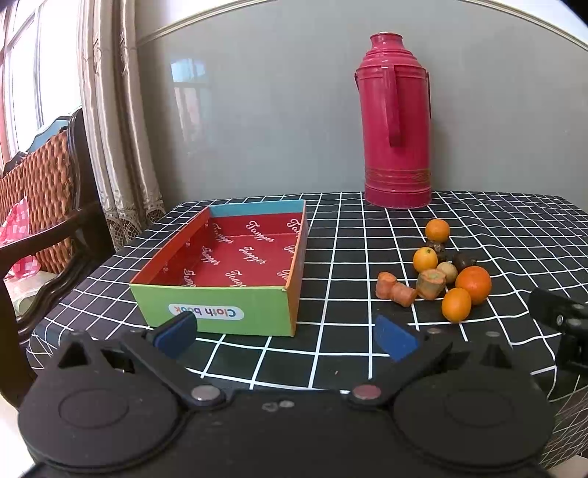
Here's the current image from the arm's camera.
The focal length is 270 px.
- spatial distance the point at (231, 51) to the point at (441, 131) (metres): 0.540
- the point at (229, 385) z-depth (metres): 0.195
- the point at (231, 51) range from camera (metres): 0.534
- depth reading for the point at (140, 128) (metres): 0.588
